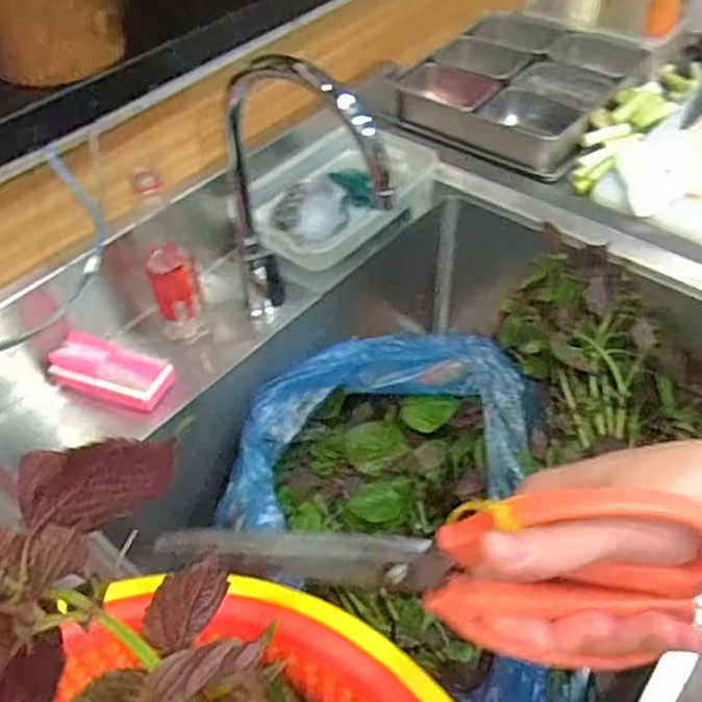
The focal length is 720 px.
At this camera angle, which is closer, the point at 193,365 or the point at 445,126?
the point at 193,365

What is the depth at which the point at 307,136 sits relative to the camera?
0.97m

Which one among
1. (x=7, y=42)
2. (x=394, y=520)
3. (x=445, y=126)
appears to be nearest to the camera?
(x=7, y=42)

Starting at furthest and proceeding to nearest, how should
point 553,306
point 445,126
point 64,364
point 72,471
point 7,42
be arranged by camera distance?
point 445,126 → point 553,306 → point 64,364 → point 7,42 → point 72,471

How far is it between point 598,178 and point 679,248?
14.8 centimetres

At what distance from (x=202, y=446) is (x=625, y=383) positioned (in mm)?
528

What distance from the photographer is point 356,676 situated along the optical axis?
418 mm

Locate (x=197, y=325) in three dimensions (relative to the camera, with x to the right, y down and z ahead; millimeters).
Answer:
(-180, -30, 847)

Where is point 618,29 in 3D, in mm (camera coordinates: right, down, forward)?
(436, -525, 1179)

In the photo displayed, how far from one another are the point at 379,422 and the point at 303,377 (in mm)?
148

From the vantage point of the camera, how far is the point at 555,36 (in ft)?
3.88

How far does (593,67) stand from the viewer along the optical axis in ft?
3.66

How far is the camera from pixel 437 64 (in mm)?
1146

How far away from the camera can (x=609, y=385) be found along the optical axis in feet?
2.95

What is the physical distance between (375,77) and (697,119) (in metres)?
0.48

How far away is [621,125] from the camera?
104.0 cm

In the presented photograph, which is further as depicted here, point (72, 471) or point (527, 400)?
point (527, 400)

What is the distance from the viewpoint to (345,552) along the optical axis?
285 millimetres

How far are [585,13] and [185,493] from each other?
97.8 cm

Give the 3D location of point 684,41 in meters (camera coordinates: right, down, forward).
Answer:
(0.589, -0.547, 1.275)

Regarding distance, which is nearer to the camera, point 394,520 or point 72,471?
point 72,471

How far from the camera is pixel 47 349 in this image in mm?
807

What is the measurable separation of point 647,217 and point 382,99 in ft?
1.38
